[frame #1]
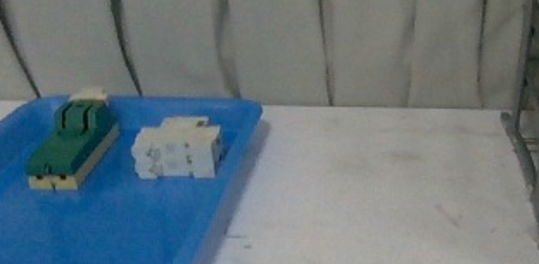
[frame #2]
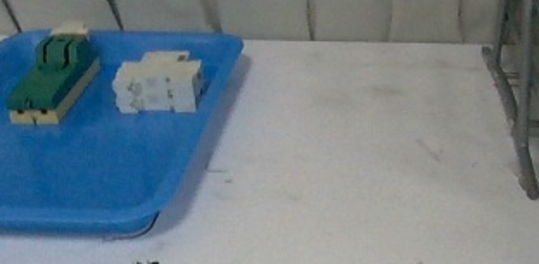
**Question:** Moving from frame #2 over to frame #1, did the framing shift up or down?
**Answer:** up

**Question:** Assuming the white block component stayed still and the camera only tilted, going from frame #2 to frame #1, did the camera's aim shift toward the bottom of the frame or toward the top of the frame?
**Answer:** toward the top of the frame

